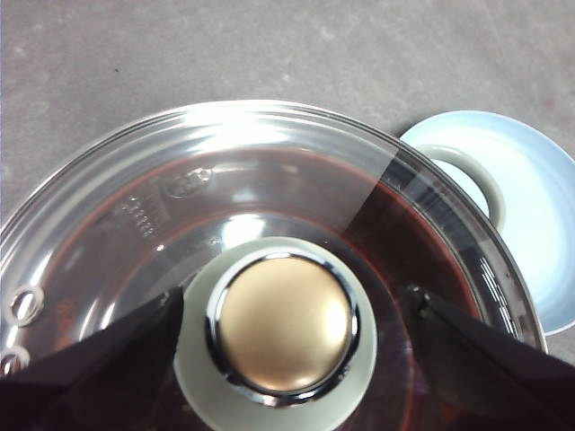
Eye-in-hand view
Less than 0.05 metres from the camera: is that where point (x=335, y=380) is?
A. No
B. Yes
A
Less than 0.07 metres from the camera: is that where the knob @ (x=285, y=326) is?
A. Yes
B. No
B
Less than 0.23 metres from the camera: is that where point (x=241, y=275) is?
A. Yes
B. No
A
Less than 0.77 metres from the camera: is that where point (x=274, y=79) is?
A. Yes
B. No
A
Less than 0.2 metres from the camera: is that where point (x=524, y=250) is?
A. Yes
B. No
B
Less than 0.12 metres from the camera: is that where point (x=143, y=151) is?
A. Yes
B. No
B
